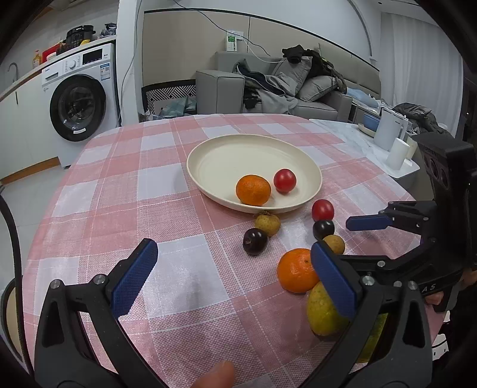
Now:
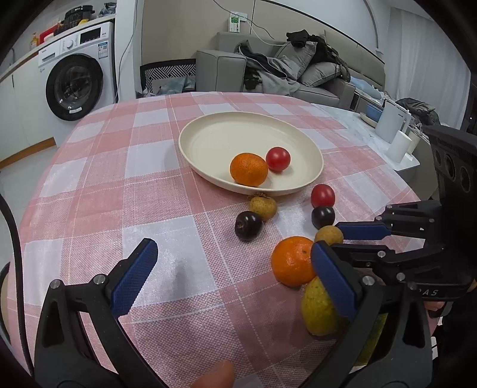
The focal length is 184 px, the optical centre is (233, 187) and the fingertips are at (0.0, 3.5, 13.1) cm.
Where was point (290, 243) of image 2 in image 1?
[293, 255]
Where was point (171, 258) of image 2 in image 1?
[186, 273]
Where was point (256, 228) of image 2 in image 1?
[262, 243]
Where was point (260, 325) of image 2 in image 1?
[270, 329]
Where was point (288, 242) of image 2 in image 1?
[291, 254]
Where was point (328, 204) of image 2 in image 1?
[328, 218]
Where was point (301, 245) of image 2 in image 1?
[304, 255]
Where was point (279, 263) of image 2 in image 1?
[284, 273]
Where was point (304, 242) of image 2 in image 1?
[306, 253]
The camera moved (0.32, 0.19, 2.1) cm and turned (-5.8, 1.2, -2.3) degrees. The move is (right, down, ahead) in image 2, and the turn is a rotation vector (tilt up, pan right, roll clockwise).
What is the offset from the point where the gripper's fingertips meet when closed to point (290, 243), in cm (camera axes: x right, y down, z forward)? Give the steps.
Same point in image 1: (293, 255)
Lens distortion: small
With the camera's turn undone = (293, 255) rotated by (5.8, -1.2, 2.3) degrees = (285, 236)
Shift in y = 236 - 243 = -7 px, too small to triangulate
Depth by eye ≈ 15.8 cm
Right of the camera ≈ 5.2 cm
Down from the camera ≈ 5.1 cm
From the fingertips = (right, down, depth) - fingertips = (5.2, 5.1, 15.8) - (0.0, 3.5, 13.1) = (5.2, 1.6, 2.7) cm
Between the fingers? no
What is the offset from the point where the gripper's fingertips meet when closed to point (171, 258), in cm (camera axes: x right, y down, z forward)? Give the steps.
Same point in image 1: (186, 273)
Lens distortion: large, but it has little effect on this depth
With the camera's turn undone = (186, 273) rotated by (5.8, -1.2, 2.3) degrees = (181, 250)
Shift in x = 181 - 171 = 10 px
Pixels from centre = 181 - 233 = -52 px
Depth = (focal length × move right - pixels from centre × move ahead) / shift = (184 × 0.32 - (-52) × 2.1) / 10 = (58.88 - (-109.2)) / 10 = 168.08 / 10 = 16.8 cm
Right of the camera ≈ -6.3 cm
Down from the camera ≈ 7.2 cm
From the fingertips = (right, down, depth) - fingertips = (-6.3, 7.2, 16.8) - (0.0, 3.5, 13.1) = (-6.3, 3.7, 3.7) cm
Between the fingers? no
